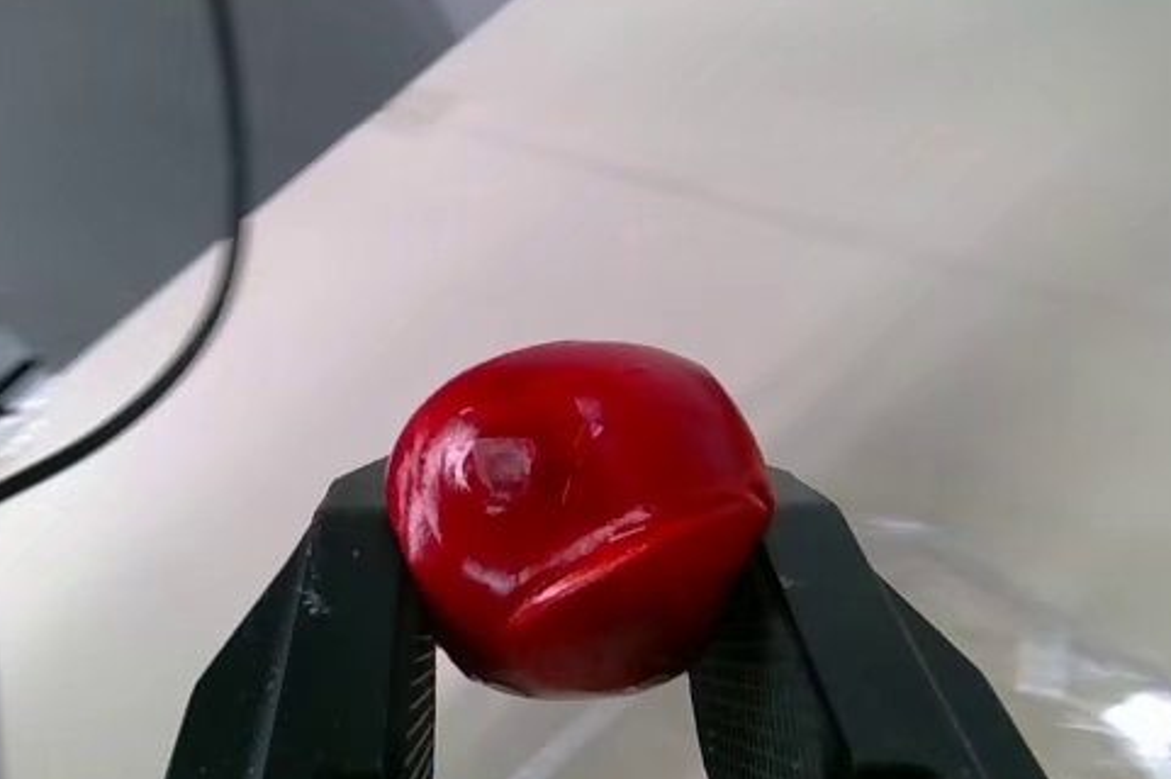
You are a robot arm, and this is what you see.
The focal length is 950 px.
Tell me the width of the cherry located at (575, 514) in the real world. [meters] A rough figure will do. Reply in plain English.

The cherry located at (575, 514) has a width of 0.03 meters.

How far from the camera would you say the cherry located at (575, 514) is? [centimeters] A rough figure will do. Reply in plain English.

The cherry located at (575, 514) is at a depth of 7 centimeters.

